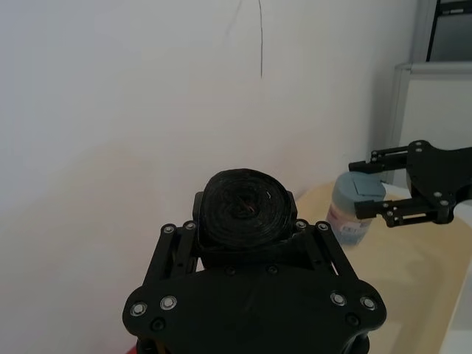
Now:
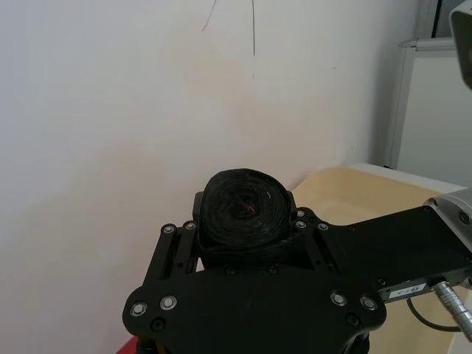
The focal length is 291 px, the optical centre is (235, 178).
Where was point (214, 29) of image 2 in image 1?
[227, 54]
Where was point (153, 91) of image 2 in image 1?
[171, 110]
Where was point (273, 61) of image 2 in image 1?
[279, 82]
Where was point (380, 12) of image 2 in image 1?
[378, 38]
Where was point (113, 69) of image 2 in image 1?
[137, 90]
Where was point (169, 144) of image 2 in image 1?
[182, 158]
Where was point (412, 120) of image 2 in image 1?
[408, 138]
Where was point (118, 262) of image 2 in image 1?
[131, 268]
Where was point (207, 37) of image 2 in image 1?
[220, 61]
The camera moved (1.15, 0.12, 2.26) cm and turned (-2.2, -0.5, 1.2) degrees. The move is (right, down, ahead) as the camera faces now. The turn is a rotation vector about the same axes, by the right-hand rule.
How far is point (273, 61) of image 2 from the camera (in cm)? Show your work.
Same point in image 1: (279, 82)
Lens distortion: small
Without the rotation = (279, 82) rotated by (2.2, 0.5, -1.2) degrees = (280, 68)
Shift in x = 280 - 273 = 7 px, too small to triangulate
Depth ≈ 36.9 cm
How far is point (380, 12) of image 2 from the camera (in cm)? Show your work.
Same point in image 1: (378, 38)
Lens distortion: small
Without the rotation = (378, 38) rotated by (2.2, 0.5, -1.2) degrees = (381, 20)
Shift in y = 20 - 12 = 8 px, too small to triangulate
Depth ≈ 54.1 cm
